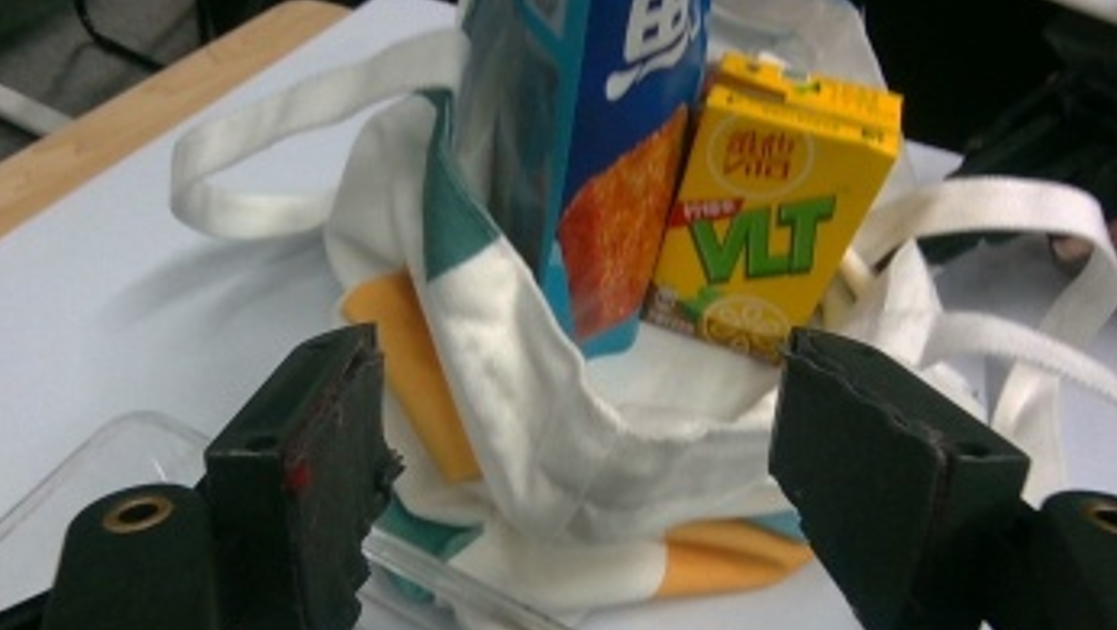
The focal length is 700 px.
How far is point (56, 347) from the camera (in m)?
0.280
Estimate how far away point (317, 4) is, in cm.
53.3
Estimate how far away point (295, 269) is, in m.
0.319
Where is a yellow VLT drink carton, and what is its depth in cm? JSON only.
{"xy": [799, 130], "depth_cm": 22.5}
